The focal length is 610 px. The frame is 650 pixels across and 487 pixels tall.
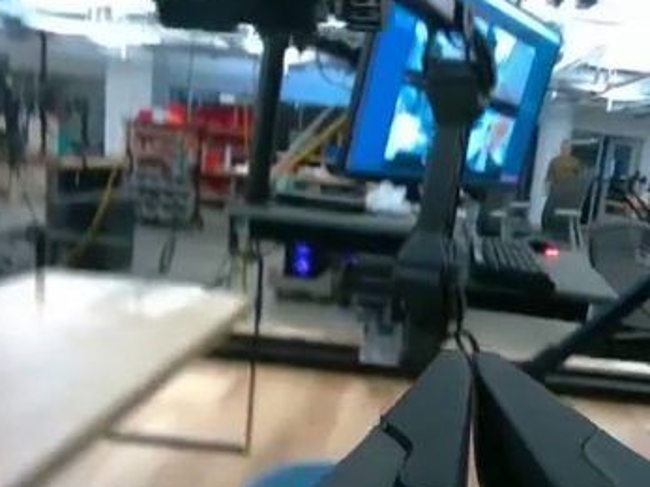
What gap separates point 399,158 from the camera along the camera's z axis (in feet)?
3.755

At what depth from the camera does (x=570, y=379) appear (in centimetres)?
73.2

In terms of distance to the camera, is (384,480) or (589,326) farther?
(589,326)

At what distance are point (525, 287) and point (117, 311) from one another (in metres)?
0.797

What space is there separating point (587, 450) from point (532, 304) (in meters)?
1.070

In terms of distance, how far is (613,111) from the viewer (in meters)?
4.328

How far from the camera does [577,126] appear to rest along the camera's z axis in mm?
4415

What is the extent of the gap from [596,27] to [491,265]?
154.75 inches

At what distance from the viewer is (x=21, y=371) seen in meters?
0.342

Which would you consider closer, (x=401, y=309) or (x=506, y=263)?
(x=401, y=309)

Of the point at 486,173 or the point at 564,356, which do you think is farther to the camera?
the point at 486,173

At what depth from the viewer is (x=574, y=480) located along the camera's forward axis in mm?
57

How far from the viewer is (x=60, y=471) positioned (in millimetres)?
264

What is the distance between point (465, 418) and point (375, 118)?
1.045 metres

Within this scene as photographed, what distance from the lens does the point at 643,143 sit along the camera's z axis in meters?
4.293

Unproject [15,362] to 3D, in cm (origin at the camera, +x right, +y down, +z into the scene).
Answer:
(-16.7, 6.6, 35.6)

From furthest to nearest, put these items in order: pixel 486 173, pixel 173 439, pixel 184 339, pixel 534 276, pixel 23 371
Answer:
pixel 486 173, pixel 534 276, pixel 173 439, pixel 184 339, pixel 23 371

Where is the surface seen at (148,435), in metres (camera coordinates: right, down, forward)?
(-0.156, 0.174, 0.570)

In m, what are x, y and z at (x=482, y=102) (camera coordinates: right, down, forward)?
(0.191, -0.170, 0.718)

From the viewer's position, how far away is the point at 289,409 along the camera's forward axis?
641 mm

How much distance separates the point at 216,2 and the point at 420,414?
365 millimetres

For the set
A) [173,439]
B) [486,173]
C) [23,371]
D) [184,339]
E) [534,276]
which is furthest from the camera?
[486,173]
